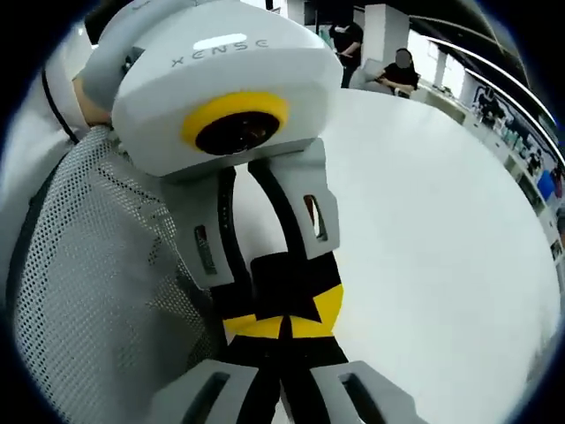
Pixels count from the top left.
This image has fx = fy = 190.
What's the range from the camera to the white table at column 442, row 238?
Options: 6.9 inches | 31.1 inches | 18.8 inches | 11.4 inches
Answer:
6.9 inches
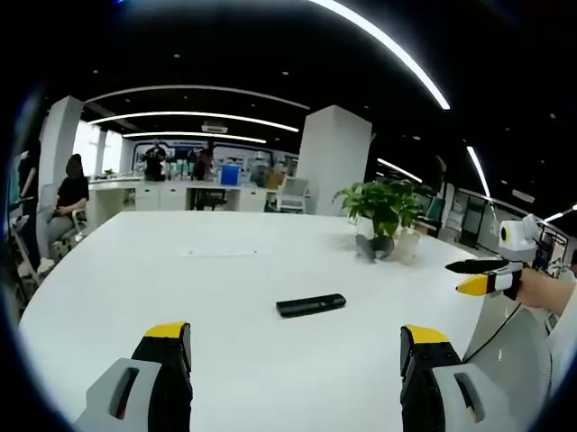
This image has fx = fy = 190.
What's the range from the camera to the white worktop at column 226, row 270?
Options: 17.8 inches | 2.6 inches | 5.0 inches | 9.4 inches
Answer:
17.8 inches
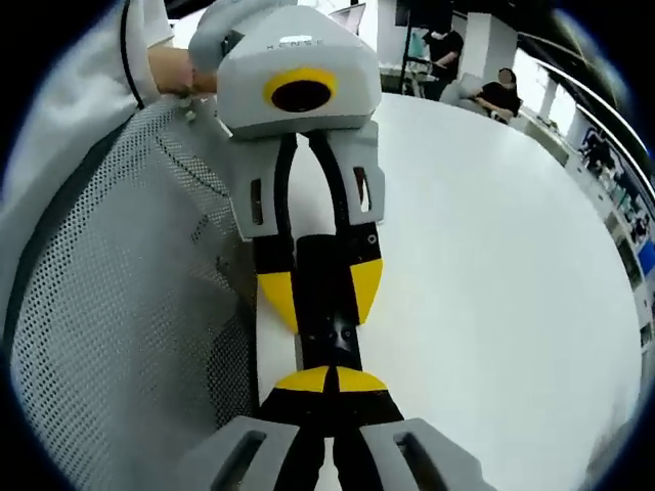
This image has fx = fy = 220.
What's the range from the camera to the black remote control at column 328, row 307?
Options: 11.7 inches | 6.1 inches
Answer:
6.1 inches
